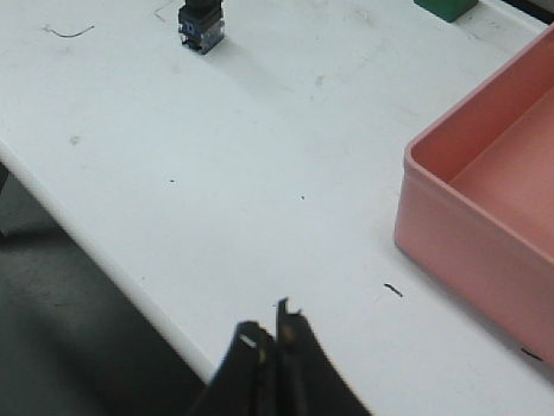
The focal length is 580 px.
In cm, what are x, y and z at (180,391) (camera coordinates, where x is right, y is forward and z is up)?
(-17.9, 108.1, -33.9)

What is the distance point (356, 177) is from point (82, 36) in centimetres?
30.3

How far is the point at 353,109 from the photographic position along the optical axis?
52.3 cm

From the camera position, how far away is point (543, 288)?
0.34 m

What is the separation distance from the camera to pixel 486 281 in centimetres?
38.0

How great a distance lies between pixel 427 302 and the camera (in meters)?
0.42

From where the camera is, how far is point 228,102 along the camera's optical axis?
20.65 inches

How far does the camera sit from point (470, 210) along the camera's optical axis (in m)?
0.35

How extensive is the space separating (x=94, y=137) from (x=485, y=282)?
328mm

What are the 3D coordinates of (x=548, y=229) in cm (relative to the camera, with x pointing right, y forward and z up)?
(20.4, 44.8, -1.6)

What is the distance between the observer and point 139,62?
1.802ft

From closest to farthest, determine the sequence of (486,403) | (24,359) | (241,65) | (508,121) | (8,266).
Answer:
(486,403)
(508,121)
(241,65)
(24,359)
(8,266)

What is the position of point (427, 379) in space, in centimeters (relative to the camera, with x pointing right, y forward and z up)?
(9.8, 38.8, -11.2)

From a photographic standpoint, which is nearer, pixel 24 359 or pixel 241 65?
pixel 241 65

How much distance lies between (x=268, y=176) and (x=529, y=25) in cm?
31.9

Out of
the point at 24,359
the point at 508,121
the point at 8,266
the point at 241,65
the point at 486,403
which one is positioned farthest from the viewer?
the point at 8,266

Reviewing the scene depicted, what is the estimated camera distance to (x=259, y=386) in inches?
3.47

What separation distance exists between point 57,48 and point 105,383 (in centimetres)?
72.3

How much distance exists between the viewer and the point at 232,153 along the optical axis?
0.49m

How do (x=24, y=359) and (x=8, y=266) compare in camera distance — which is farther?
(x=8, y=266)

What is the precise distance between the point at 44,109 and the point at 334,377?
48.4cm

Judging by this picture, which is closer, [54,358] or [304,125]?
[304,125]

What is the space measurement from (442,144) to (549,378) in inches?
6.64
